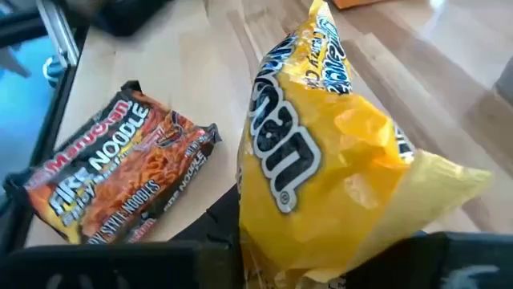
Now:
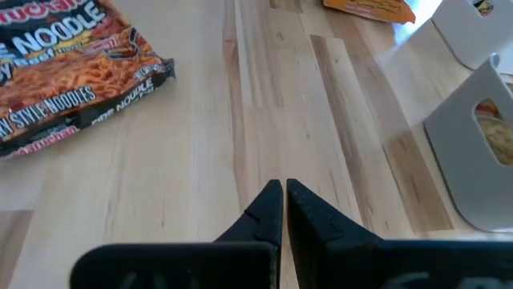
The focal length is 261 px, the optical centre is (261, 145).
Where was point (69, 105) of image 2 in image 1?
[141, 202]
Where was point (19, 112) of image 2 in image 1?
[106, 223]
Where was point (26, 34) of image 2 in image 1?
[97, 152]
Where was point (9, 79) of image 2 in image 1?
[93, 196]
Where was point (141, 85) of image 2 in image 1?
[194, 160]
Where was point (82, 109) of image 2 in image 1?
[153, 201]
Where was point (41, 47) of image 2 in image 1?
[109, 159]
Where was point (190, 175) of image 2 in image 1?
hidden
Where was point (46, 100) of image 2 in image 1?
[123, 205]
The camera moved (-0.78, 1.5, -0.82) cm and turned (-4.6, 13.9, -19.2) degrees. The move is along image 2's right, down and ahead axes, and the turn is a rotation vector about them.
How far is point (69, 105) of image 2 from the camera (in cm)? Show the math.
Same point in image 1: (141, 202)
Lens distortion: small
Without the rotation = (141, 202) rotated by (4.6, -13.9, 19.2) degrees = (44, 128)
Shift in x = 44 − 69 = -25 px
Pixels from centre = 44 − 261 = -217 px
Depth = (focal length × move right − pixels from centre × move ahead) / shift = (261 × (-0.78) − (-217) × (-0.82)) / (-25) = (-203.58 − 177.94) / (-25) = -381.52 / (-25) = 15.3 cm
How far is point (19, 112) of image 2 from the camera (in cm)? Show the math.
Same point in image 1: (106, 223)
Lens distortion: small
Without the rotation = (106, 223) rotated by (4.6, -13.9, 19.2) degrees = (-11, 137)
Shift in x = -11 − 19 = -30 px
Pixels from centre = -11 − 261 = -272 px
Depth = (focal length × move right − pixels from centre × move ahead) / shift = (261 × (-0.78) − (-272) × (-0.82)) / (-30) = (-203.58 − 223.04) / (-30) = -426.62 / (-30) = 14.2 cm
